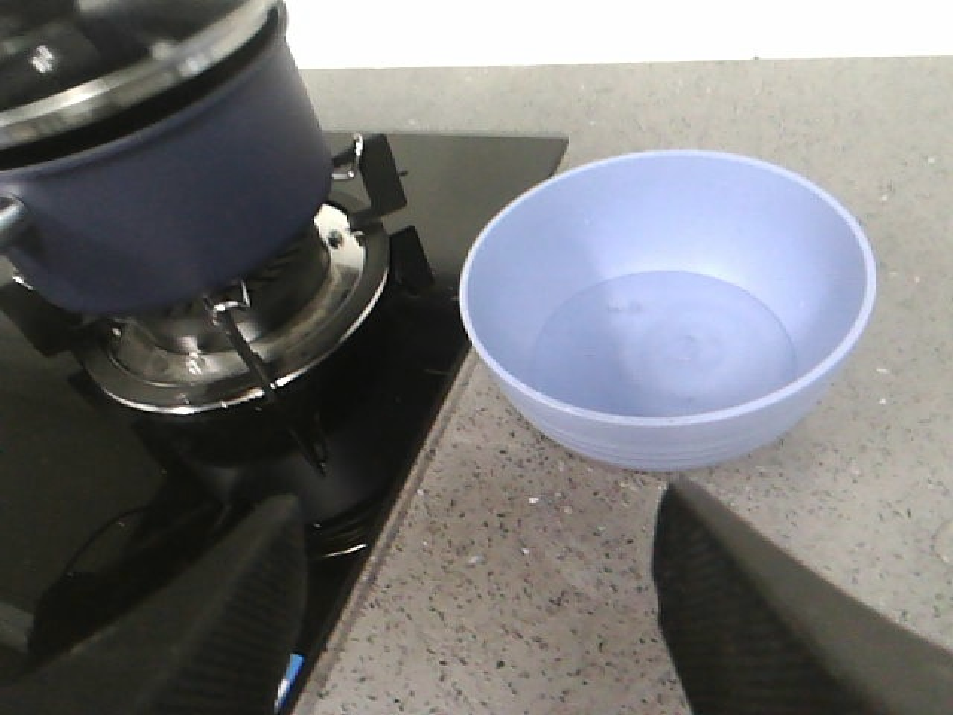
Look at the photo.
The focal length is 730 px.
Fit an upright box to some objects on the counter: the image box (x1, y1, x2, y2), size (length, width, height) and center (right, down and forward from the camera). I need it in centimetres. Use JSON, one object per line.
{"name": "light blue bowl", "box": [460, 150, 876, 471], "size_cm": [14.1, 14.0, 7.4], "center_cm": [7.3, -0.9, 29.5]}

